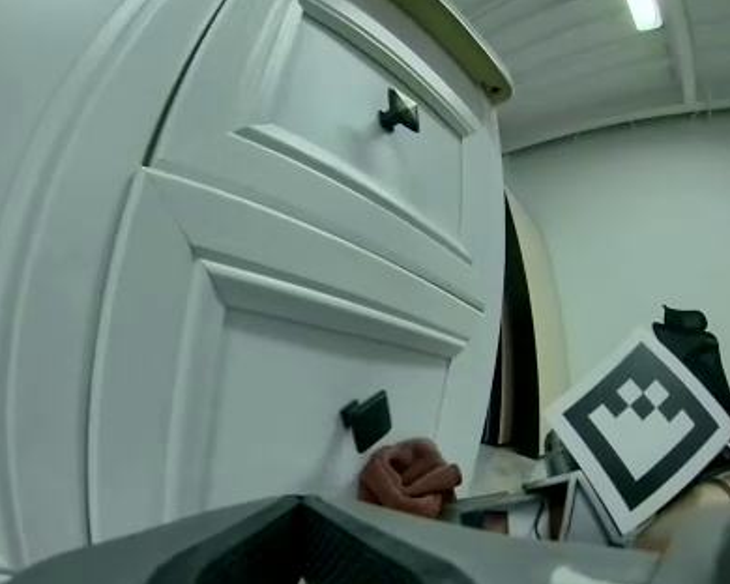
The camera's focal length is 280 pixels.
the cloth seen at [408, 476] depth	16.6 centimeters
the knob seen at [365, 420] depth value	15.0 centimeters
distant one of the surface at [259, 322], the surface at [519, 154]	The surface at [519, 154]
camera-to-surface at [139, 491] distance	7.2 centimeters
